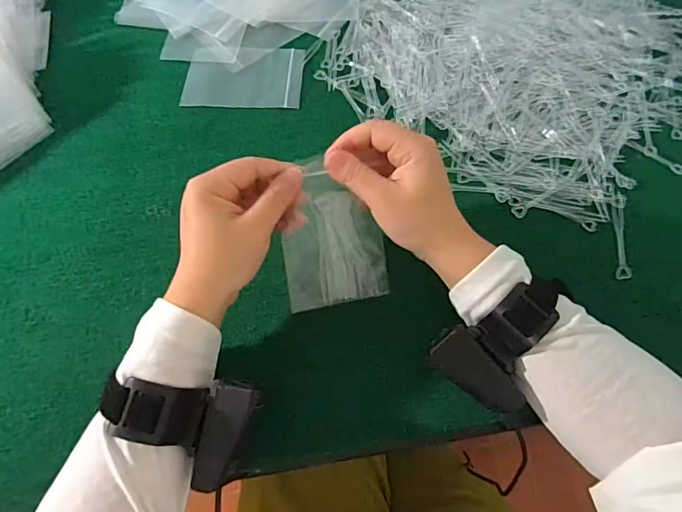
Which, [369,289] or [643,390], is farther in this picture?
[369,289]

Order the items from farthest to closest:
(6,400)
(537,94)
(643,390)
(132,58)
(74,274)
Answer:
(132,58) > (537,94) > (74,274) > (6,400) > (643,390)

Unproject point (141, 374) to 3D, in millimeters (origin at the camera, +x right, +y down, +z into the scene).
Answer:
(-124, 74, 297)

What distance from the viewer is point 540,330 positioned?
0.300 metres

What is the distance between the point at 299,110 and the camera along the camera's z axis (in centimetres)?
47.3

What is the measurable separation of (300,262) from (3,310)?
0.246m

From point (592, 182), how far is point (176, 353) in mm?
378

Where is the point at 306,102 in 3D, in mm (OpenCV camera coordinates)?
(-34, -156, 476)

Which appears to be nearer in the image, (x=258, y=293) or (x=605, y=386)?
(x=605, y=386)

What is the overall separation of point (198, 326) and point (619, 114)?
43.5cm

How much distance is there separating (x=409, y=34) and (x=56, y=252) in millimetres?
398

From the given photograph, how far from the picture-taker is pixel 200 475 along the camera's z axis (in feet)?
0.987

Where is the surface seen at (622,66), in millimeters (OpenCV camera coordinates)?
(294, -197, 470)

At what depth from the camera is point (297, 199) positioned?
1.138ft

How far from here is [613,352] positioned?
295mm

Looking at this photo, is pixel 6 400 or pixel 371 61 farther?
pixel 371 61

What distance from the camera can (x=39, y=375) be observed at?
36.7 centimetres

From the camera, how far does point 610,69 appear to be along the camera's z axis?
46.9cm

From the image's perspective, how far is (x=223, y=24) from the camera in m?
0.514

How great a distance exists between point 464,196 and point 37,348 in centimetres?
37.2

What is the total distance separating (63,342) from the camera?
376 millimetres

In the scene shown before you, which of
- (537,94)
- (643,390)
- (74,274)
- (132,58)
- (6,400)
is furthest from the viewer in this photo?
(132,58)

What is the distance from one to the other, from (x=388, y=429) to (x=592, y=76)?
40.3cm
